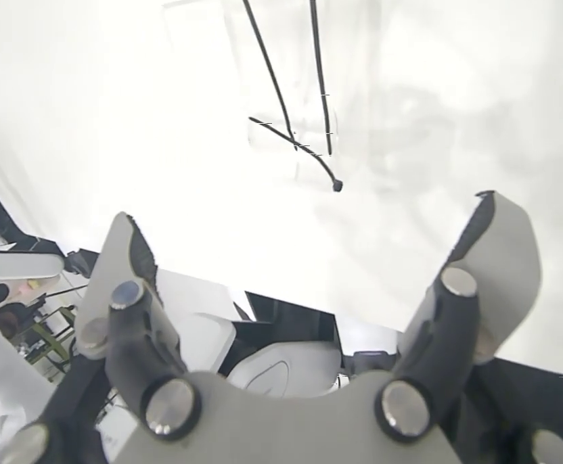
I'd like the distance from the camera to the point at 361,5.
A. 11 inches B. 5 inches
B
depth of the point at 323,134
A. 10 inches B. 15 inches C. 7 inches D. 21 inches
C
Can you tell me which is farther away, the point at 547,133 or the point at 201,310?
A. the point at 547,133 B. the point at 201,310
B
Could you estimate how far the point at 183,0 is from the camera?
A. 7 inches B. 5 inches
A
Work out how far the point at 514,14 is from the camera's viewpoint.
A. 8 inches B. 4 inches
B
